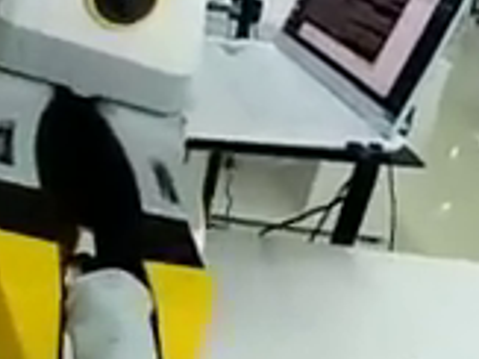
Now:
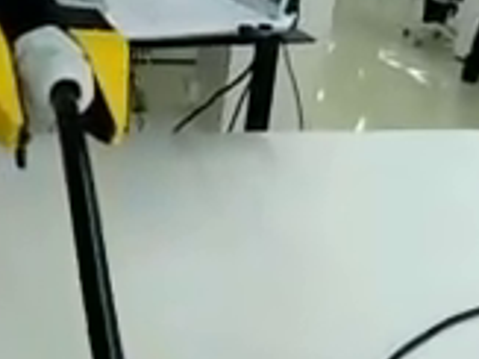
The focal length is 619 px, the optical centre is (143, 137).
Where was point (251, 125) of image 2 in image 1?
[338, 237]
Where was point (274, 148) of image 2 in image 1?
[359, 268]
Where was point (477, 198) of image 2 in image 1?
out of view
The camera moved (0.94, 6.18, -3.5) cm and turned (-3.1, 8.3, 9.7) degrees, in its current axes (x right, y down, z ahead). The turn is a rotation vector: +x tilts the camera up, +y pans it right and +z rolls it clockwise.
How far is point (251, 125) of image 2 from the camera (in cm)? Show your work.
Match in image 1: (338, 237)
Lens distortion: too large to triangulate
Estimated depth ≈ 87.4 cm
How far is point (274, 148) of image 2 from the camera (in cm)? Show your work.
Match in image 1: (359, 268)
Lens distortion: too large to triangulate
Estimated depth ≈ 71.9 cm
